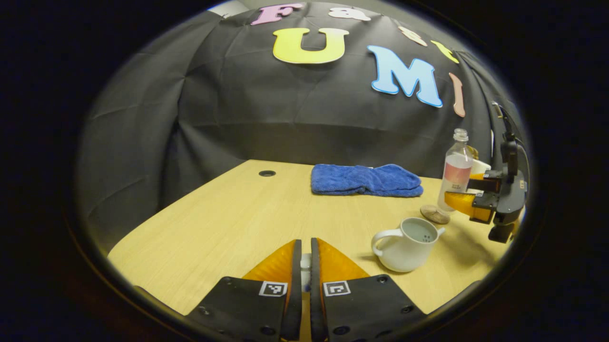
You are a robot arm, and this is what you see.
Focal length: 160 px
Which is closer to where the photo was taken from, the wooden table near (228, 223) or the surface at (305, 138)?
the wooden table near (228, 223)
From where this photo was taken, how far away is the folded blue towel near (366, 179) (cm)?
~42.1 cm
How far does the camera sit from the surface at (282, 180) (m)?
~0.478 m
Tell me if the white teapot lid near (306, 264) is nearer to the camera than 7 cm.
no
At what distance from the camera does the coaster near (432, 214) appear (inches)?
~10.8 in
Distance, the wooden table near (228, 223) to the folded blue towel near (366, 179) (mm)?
~378 mm
